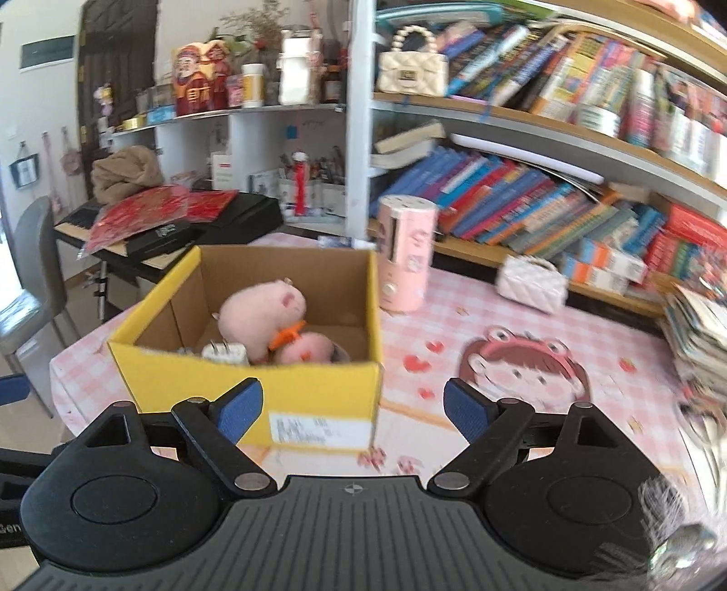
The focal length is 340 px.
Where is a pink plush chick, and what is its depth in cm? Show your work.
Location: (314, 348)
Opposite edges: (280, 348), (333, 347)
Apparent size = sqrt((333 - 280)**2 + (348 - 347)**2) = 53 px
Actual size ~ 5.7 cm
Distance from the camera = focal length * actual size / apparent size = 340 * 5.7 / 53 = 36.6 cm
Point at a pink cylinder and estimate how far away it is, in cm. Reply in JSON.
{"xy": [407, 220], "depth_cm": 43.7}
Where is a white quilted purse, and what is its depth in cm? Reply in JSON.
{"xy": [405, 72], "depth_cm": 50.8}
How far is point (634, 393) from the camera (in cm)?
35.0
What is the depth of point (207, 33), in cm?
88.1
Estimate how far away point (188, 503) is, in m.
0.047
